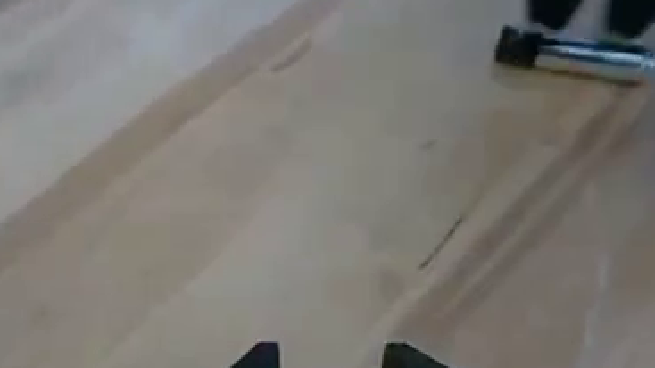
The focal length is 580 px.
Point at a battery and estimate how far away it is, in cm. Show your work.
Position in the image: (614, 61)
Opposite edges: (496, 44), (653, 67)
Size in the image = sqrt((653 - 496)^2 + (67 - 44)^2) = 159 px
True size ≈ 4.6 cm
Distance from the camera = focal length * true size / size in the image = 580 * 4.6 / 159 = 16.8 cm
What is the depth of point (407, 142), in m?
0.168
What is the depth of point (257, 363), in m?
0.091
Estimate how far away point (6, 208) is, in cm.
17.1
